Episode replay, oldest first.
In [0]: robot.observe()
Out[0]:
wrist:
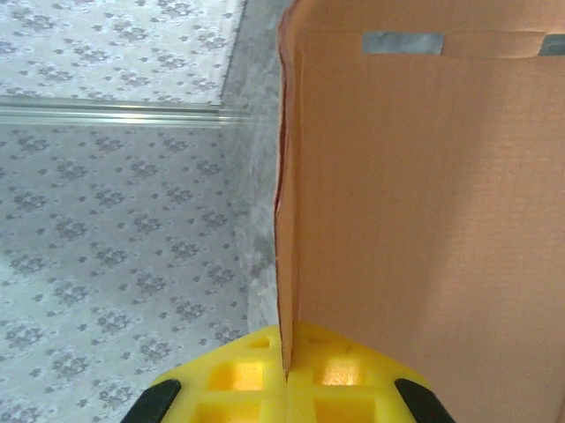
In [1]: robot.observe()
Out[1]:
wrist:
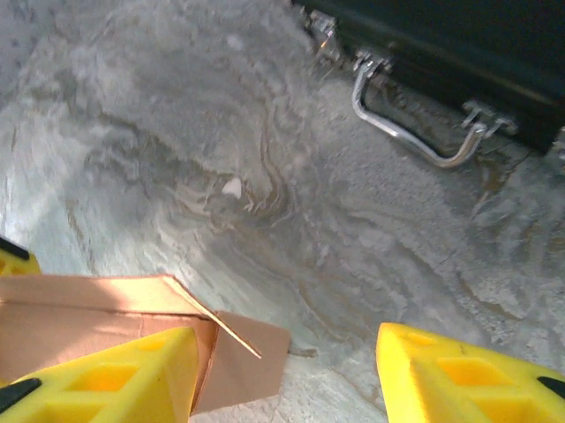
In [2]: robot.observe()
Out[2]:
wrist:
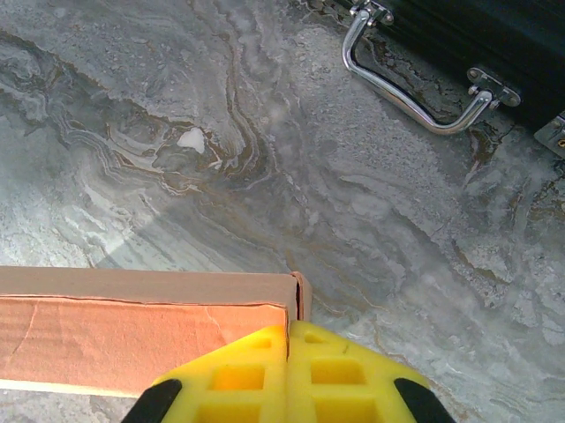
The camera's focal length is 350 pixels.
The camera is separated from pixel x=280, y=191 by 9 inches.
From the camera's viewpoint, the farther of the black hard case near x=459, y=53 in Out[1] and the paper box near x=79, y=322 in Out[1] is the black hard case.
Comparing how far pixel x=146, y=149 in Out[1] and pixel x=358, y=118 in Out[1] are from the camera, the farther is pixel x=146, y=149 in Out[1].
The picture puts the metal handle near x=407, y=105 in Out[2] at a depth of 9 inches.
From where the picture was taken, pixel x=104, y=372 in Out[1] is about 3 inches away.
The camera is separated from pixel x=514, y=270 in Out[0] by 4 inches.
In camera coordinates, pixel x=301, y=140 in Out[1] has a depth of 12 inches.
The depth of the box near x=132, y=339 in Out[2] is 4 inches.
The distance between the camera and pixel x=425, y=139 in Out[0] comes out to 4 inches.
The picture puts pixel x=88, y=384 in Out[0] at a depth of 22 inches.
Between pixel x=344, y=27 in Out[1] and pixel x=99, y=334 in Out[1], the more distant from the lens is pixel x=344, y=27 in Out[1].
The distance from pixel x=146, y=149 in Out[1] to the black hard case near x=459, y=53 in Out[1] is 12 inches.
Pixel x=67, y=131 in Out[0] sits 27 inches from the camera.
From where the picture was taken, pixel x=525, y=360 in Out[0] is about 4 inches away.
